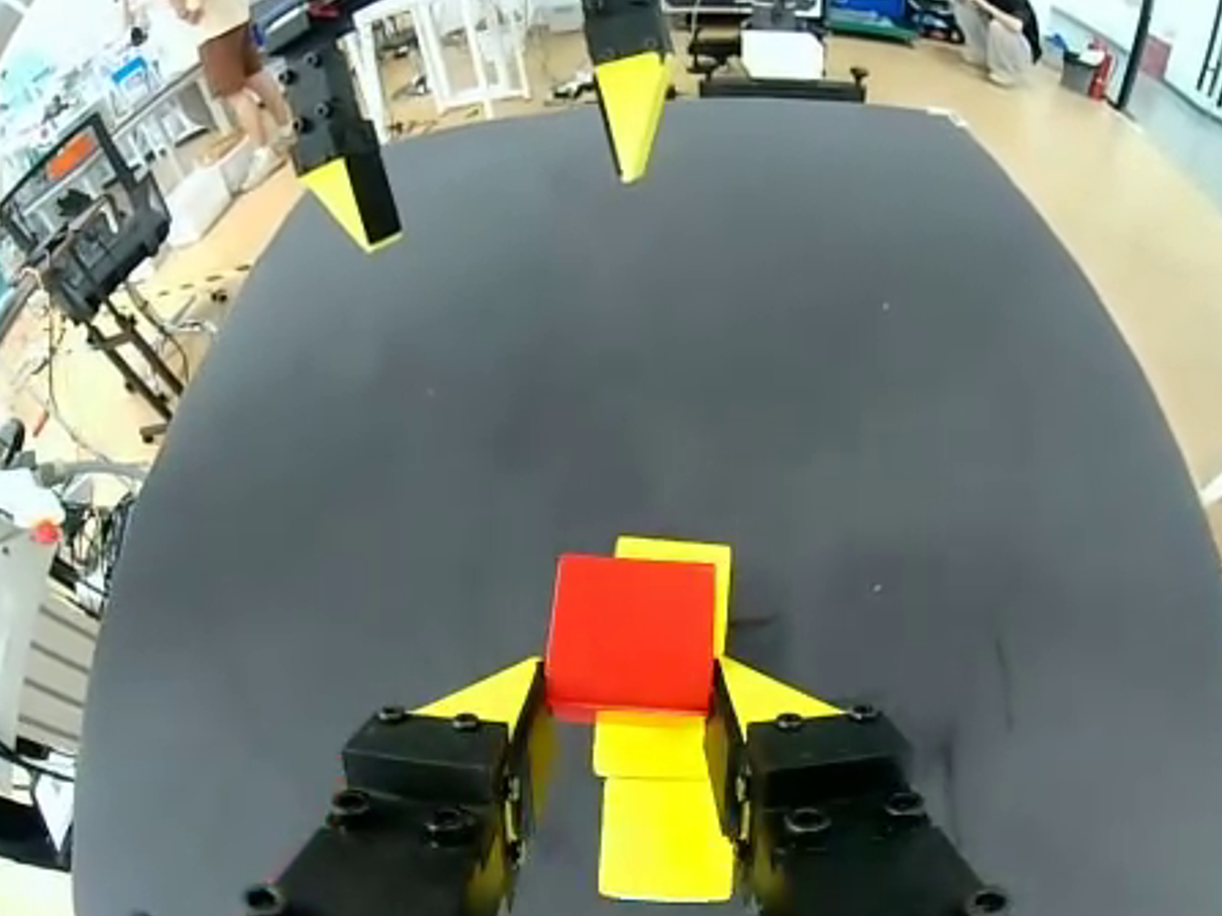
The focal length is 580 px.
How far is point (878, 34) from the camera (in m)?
2.655
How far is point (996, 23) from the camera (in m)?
2.121
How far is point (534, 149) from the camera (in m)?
0.457
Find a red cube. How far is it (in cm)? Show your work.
Location: (635, 619)
Opposite edges: (550, 637), (714, 637)
Size in the image = 714 − 550 = 164 px
True size ≈ 3.1 cm
Distance from the camera = focal length × true size ÷ size in the image = 580 × 3.1 ÷ 164 = 11.0 cm
